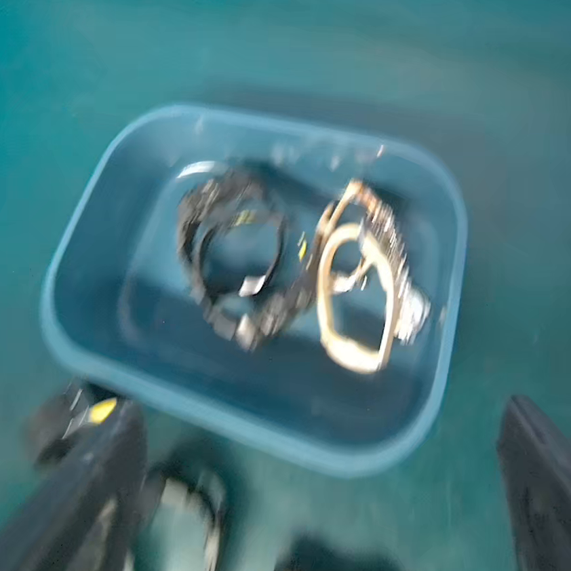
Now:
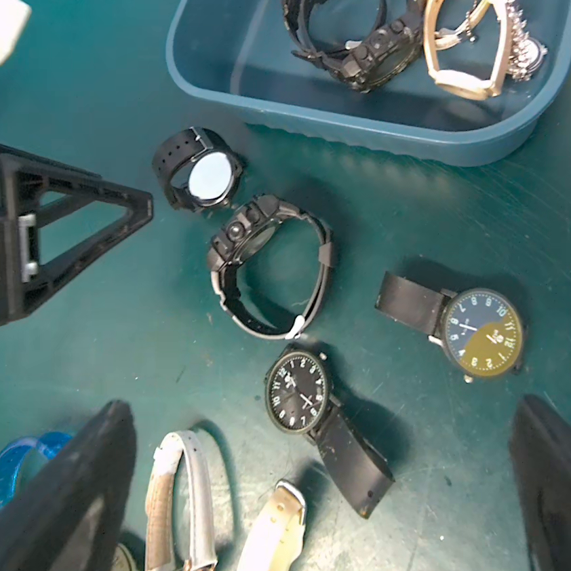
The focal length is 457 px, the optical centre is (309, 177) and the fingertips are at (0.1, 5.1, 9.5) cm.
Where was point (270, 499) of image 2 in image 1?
out of view
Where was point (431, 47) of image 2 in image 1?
[324, 305]
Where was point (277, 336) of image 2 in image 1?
out of view
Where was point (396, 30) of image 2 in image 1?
[290, 299]
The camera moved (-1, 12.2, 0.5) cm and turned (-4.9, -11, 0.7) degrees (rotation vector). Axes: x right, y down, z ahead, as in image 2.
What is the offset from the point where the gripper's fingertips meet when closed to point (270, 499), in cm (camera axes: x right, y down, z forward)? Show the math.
Same point in image 1: out of view, so can't triangulate
Depth by eye ≈ 23.0 cm
Right of the camera ≈ -1.9 cm
Down from the camera ≈ 15.2 cm
From the fingertips = (right, down, depth) − fingertips = (-1.9, 15.2, 23.0) − (0.1, 5.1, 9.5) = (-2.0, 10.1, 13.5) cm
Between the fingers? no
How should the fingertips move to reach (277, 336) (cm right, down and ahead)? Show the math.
Same point in image 1: out of view, so can't triangulate
Depth by eye ≈ 26.2 cm
Right of the camera ≈ -1.8 cm
Down from the camera ≈ 8.5 cm
From the fingertips = (right, down, depth) − fingertips = (-1.8, 8.5, 26.2) − (0.1, 5.1, 9.5) = (-1.9, 3.4, 16.7) cm
Between the fingers? no
